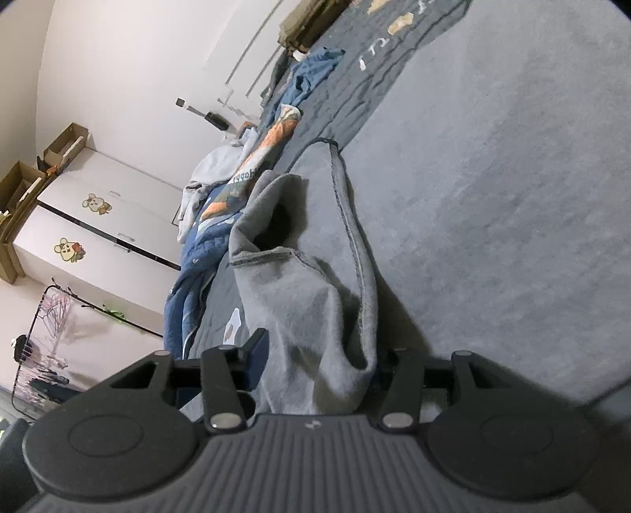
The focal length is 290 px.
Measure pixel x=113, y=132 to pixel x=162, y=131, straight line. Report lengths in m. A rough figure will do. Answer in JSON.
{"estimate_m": 0.5}
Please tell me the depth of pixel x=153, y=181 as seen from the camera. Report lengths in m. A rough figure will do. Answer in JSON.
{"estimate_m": 2.3}
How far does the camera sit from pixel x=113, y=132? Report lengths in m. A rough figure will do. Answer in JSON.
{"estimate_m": 1.9}
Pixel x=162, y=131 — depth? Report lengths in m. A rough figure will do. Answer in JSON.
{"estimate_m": 1.9}
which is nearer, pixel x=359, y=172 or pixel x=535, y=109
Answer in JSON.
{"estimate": "pixel x=535, y=109"}
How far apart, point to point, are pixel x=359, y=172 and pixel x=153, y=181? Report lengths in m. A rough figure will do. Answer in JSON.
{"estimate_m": 2.6}
